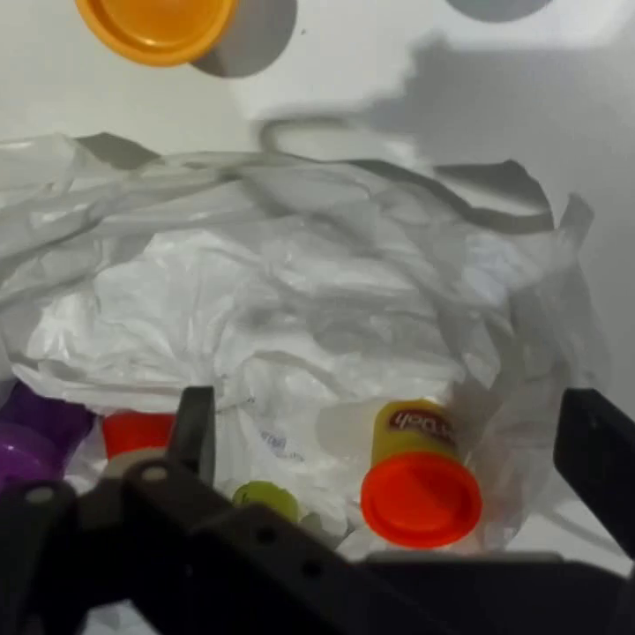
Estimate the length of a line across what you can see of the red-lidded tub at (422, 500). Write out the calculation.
Actual size ~ 4.4 cm
Edges: (365, 474), (474, 474)
Size in pixels = 474 - 365 = 109 px
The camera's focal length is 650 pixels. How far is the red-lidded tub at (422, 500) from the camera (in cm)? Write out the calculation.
Distance from the camera = focal length * actual size / size in pixels = 650 * 4.4 / 109 = 26.2 cm
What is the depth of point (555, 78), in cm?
23.7
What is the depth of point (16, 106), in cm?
27.0
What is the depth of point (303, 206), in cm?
22.5
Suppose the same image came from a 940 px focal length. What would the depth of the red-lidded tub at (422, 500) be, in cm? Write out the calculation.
Distance from the camera = focal length * actual size / size in pixels = 940 * 4.4 / 109 = 37.9 cm
